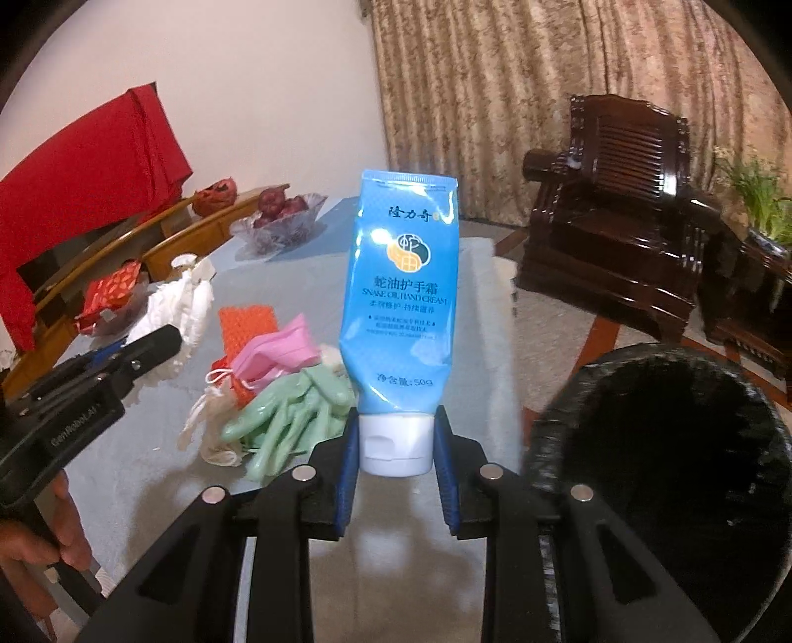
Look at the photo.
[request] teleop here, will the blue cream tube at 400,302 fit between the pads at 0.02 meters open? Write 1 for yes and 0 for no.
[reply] 0
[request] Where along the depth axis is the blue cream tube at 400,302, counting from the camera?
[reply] I'd estimate 11.4 centimeters.
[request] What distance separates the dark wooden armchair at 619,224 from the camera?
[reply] I'd estimate 98.3 centimeters.
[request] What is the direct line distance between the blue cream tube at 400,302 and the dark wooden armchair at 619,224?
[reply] Around 138.2 centimeters, point to point.
